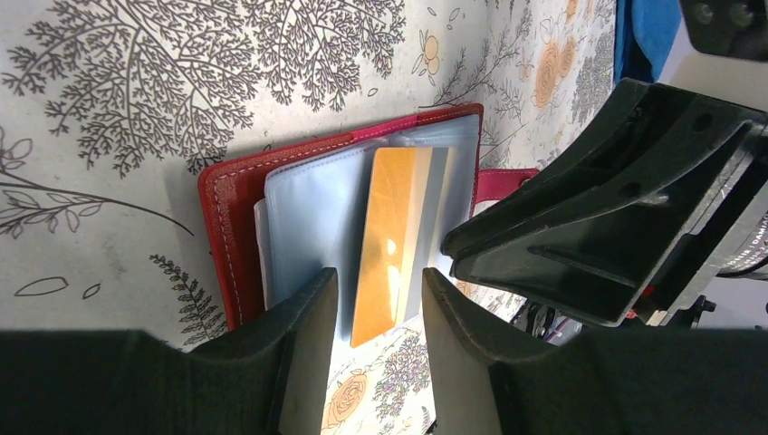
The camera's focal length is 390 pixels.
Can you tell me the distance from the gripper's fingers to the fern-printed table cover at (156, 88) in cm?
The fern-printed table cover is 9.3 centimeters away.
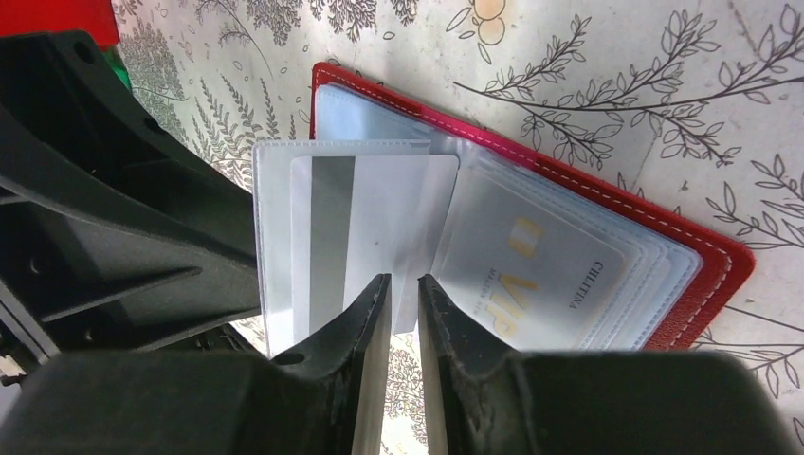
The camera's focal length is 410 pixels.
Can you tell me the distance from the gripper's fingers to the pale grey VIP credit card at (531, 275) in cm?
The pale grey VIP credit card at (531, 275) is 4.6 centimeters away.
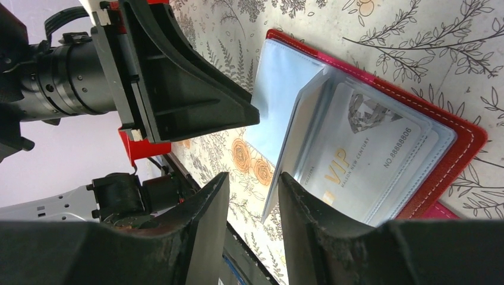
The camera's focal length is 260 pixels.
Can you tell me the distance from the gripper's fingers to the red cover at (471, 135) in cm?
The red cover at (471, 135) is 10.6 centimeters away.
